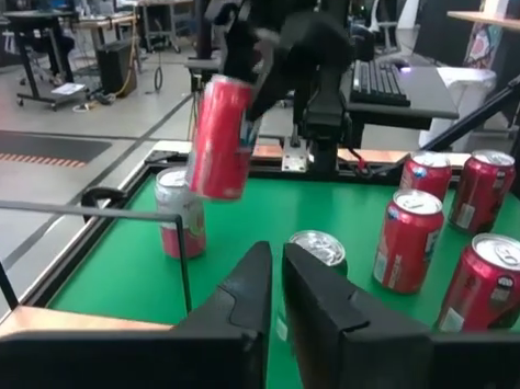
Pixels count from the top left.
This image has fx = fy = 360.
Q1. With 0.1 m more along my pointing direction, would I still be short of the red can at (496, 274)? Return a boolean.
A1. true

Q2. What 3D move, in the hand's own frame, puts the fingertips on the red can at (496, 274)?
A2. 8.6 in right; 4.8 in down; 7.2 in forward

